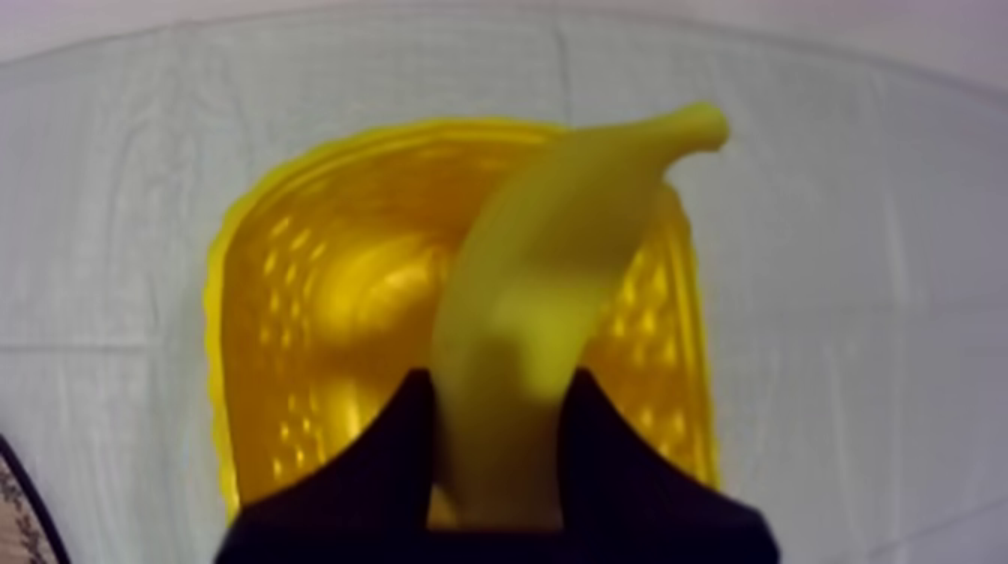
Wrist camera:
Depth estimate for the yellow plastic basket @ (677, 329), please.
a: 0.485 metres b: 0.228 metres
b
